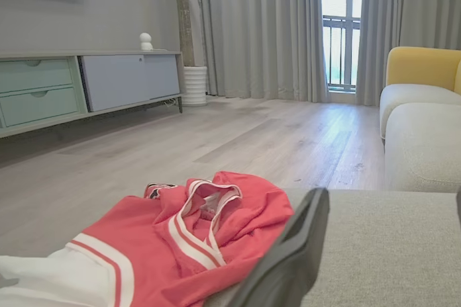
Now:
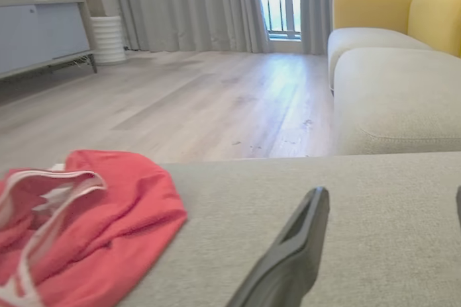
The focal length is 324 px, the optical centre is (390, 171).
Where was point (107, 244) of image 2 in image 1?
[250, 232]
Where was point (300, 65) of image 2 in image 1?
[353, 115]
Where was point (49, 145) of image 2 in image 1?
[143, 170]
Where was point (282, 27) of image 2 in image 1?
[340, 81]
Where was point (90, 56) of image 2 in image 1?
[178, 98]
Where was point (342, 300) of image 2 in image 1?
[408, 279]
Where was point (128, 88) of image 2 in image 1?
[207, 127]
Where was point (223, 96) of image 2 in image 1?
[286, 139]
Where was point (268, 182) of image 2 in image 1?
[349, 204]
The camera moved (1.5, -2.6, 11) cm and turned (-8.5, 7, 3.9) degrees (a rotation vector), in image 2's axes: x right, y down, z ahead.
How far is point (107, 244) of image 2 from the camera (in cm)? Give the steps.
Match in image 1: (250, 232)
Lens distortion: too large to triangulate
Estimated depth: about 23.3 cm
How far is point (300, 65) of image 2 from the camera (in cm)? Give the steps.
Match in image 1: (353, 115)
Lens distortion: small
With the camera's turn undone = (353, 115) rotated by (8.5, -7, -3.9) degrees = (304, 66)
Parallax in x = 304 - 300 = 4 px, too small to triangulate
Estimated depth: about 288.5 cm
